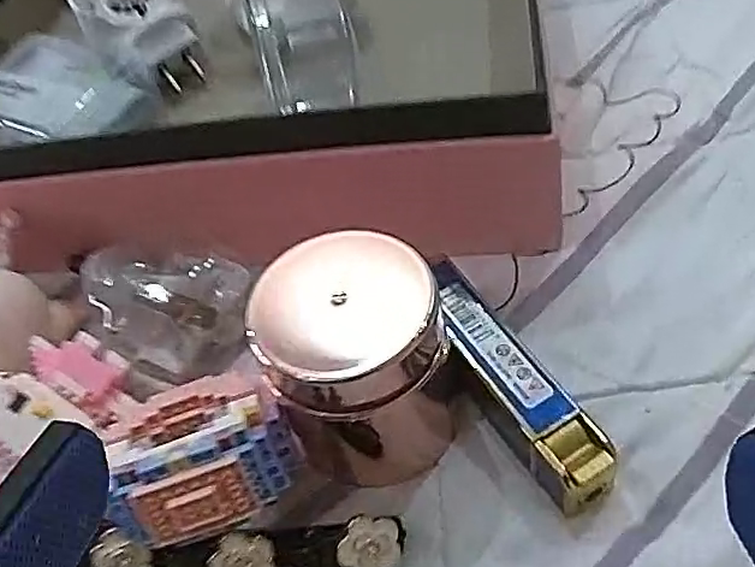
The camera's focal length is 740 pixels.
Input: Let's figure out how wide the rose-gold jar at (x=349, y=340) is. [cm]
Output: 4.1
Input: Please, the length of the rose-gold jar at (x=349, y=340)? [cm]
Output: 6.5
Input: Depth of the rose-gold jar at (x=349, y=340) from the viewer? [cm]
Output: 16.0
